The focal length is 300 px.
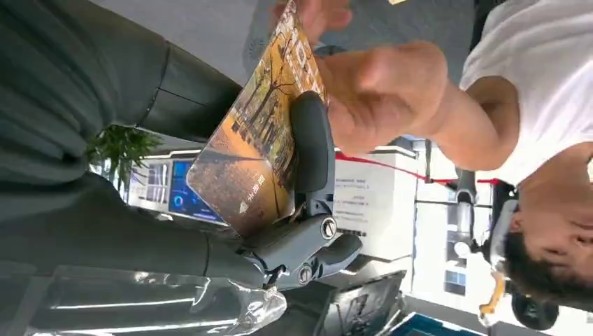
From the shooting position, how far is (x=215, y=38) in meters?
2.051

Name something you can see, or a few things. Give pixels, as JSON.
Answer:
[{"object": "card", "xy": [255, 150]}]

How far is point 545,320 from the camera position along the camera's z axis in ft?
4.276

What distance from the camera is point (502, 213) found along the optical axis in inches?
54.19

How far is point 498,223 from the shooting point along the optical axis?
138.8cm

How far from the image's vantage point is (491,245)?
138.5 centimetres

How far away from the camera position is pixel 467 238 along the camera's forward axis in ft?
5.127

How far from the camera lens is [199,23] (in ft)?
6.143
